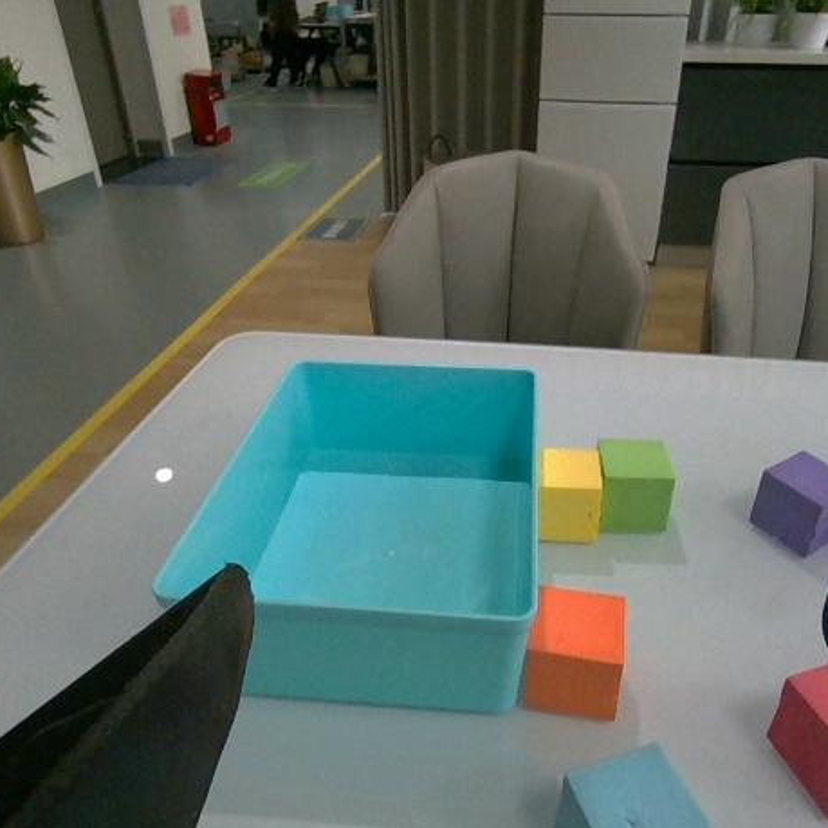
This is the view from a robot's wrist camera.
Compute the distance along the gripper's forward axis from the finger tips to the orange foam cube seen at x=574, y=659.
about 24.4 centimeters
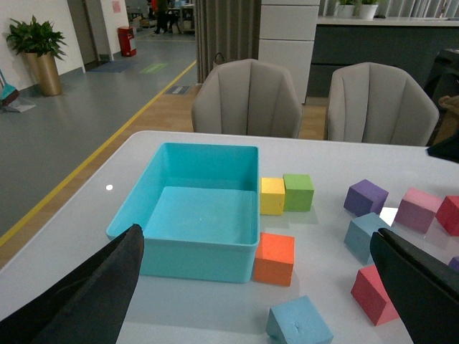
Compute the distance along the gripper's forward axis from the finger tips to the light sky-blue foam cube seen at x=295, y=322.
about 14.2 centimeters
